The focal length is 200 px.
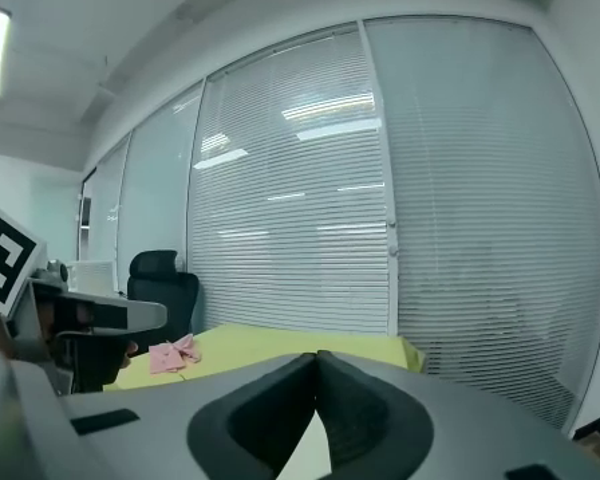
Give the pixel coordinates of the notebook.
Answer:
(302, 467)

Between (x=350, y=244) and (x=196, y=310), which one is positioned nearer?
(x=350, y=244)

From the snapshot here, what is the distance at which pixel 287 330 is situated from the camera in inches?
30.74

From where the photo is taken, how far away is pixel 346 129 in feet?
2.555

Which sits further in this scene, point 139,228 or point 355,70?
point 139,228

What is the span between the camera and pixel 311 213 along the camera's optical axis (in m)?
0.806

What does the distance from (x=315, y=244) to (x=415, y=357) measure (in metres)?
0.550

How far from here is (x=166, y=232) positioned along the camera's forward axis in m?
1.157

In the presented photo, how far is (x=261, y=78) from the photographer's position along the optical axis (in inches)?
39.11

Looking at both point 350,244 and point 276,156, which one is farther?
point 276,156

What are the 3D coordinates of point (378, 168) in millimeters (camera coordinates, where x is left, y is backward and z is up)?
(-295, -718, 279)

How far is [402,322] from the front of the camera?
25.32 inches

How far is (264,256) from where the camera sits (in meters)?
0.872

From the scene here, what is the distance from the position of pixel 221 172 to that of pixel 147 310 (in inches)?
39.08

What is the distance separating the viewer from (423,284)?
0.627 m

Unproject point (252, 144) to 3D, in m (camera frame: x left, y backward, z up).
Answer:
(0.240, -0.956, 0.475)

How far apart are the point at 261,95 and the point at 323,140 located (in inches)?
19.53

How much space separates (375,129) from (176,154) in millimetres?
1214
